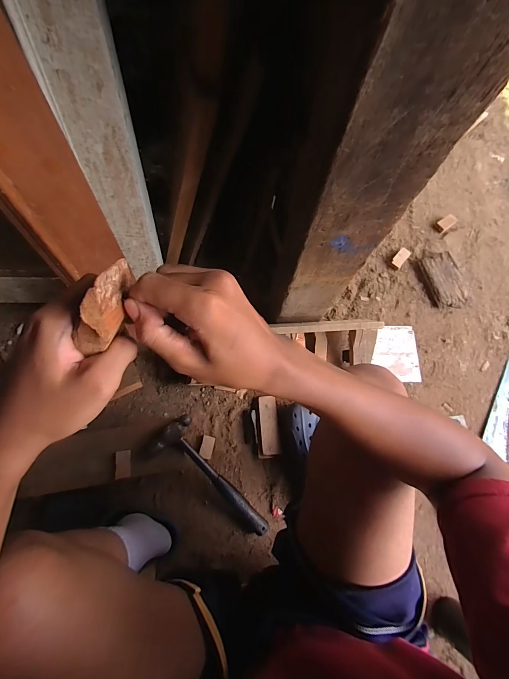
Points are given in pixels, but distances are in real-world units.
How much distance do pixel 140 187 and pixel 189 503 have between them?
2.132 feet

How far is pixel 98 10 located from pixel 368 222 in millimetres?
381

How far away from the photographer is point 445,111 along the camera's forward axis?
0.254m

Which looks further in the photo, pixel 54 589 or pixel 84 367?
pixel 54 589

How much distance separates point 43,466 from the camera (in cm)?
62.5

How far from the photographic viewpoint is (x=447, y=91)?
23.9cm

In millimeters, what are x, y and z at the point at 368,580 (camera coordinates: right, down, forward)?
(131, 276, 366)

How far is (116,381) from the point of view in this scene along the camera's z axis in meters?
0.204

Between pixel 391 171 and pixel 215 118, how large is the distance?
10.50 inches

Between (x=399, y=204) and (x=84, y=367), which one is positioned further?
(x=399, y=204)

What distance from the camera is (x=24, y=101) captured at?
0.305 metres

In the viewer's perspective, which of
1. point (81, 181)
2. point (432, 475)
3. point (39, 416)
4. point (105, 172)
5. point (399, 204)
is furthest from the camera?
point (105, 172)

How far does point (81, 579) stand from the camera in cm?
29.9

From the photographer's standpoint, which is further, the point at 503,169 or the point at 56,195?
the point at 503,169

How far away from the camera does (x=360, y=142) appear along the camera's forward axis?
27.8 centimetres

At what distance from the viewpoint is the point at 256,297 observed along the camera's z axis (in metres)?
0.826

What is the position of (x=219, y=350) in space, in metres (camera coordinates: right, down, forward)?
(-0.023, 0.007, 0.205)

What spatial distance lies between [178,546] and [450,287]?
3.109 ft

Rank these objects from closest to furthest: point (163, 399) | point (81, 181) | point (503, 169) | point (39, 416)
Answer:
point (39, 416), point (81, 181), point (163, 399), point (503, 169)

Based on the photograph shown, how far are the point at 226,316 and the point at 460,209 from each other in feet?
3.540

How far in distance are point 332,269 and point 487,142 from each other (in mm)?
994

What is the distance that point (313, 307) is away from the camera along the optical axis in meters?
0.679

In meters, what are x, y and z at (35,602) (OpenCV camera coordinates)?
(-0.180, 0.216, 0.263)
